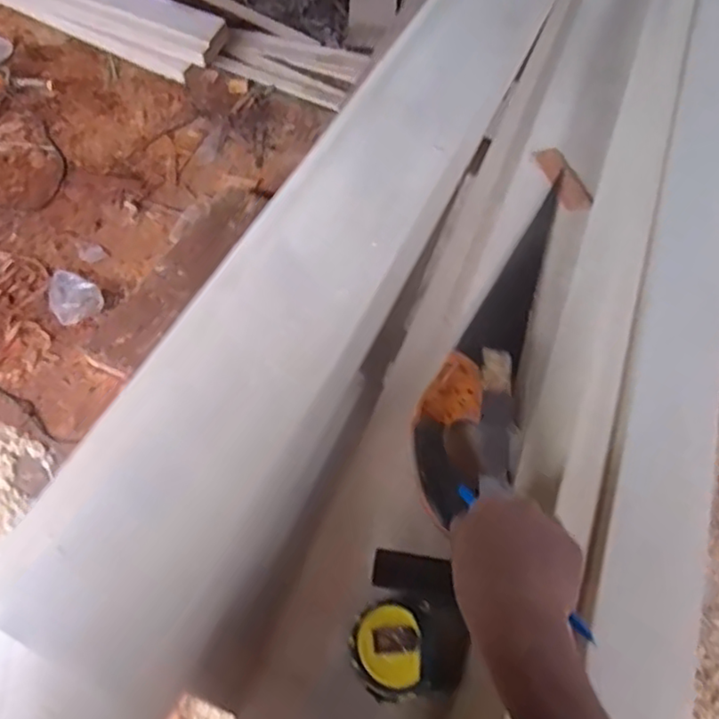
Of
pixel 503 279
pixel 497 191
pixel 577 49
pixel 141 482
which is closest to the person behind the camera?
pixel 141 482

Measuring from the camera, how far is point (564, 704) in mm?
353

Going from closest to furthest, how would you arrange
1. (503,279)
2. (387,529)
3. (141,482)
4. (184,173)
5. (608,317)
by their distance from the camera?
(141,482) → (387,529) → (608,317) → (503,279) → (184,173)

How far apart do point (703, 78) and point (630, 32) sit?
182mm

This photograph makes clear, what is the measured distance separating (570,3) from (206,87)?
63.21 inches

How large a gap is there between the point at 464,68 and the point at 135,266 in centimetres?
134.4

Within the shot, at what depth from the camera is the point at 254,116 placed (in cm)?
229.3

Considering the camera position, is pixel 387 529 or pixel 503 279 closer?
pixel 387 529

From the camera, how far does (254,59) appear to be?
8.169ft

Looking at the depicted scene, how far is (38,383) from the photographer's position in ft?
5.36

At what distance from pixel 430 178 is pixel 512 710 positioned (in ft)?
1.79

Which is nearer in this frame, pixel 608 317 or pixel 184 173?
pixel 608 317

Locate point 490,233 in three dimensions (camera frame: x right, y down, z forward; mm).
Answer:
(165, -158, 776)

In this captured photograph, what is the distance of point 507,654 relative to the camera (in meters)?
0.38

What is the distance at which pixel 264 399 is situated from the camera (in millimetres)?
542

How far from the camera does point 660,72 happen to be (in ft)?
3.13

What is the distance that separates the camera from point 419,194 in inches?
27.64

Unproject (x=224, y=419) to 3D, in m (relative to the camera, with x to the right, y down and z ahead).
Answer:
(-0.115, 0.051, 0.526)

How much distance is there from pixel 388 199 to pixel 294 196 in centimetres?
10.8

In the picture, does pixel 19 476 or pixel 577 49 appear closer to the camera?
pixel 19 476

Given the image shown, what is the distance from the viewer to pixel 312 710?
48.0cm

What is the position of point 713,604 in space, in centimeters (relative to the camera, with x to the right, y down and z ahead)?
(35.9, 24.9, 62.7)

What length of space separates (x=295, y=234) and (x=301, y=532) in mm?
307
